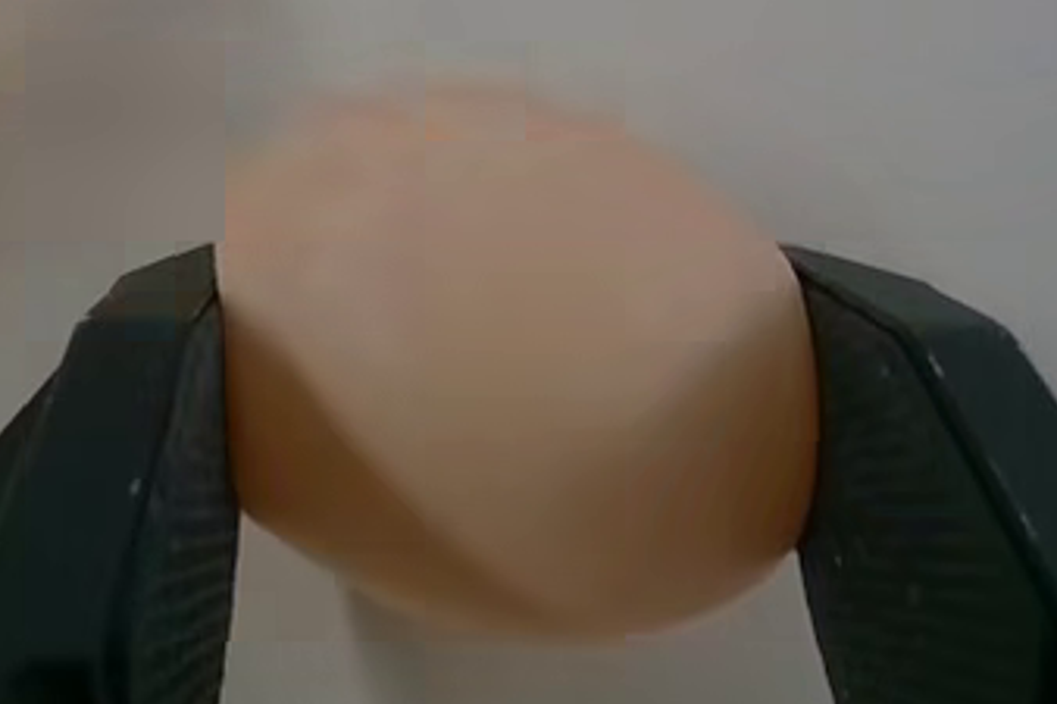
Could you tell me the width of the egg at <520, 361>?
About 4.0 centimeters, judging by the image.
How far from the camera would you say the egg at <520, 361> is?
The camera is 7.9 centimeters from the egg at <520, 361>.
